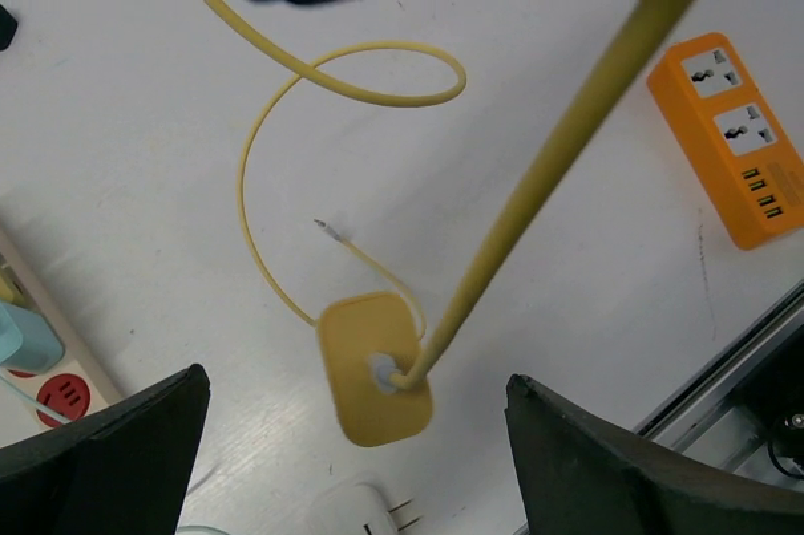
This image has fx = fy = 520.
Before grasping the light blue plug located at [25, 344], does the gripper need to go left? yep
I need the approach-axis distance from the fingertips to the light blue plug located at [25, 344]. 10.8cm
